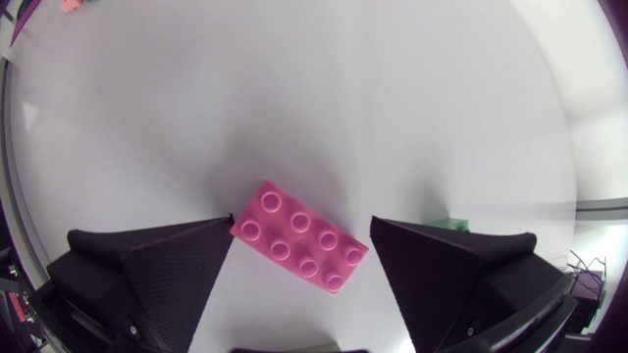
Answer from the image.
For this photo, is the spot at (363,185) or the long pink eight-stud brick located at (298,249) closer to the camera? Reply in plain English.
Answer:
The long pink eight-stud brick located at (298,249), I think.
Estimate the distance from the camera to the spot at (392,277). (Unit: cm) Reply in plain English.
Answer:
Depth: 8.8 centimetres.
What distance is the spot at (466,229) from the camera at? (Unit: cm) Reply in plain English.
Answer:
Close to 11.6 centimetres.
Please tell me the depth of the spot at (409,41) as seen from the camera. (Unit: cm) Reply in plain English.
Answer:
Roughly 14.8 centimetres.
How far away does the spot at (352,289) sit from the point where this was shot? (Unit: cm) Reply in plain English.
Answer:
I'd say 12.0 centimetres.
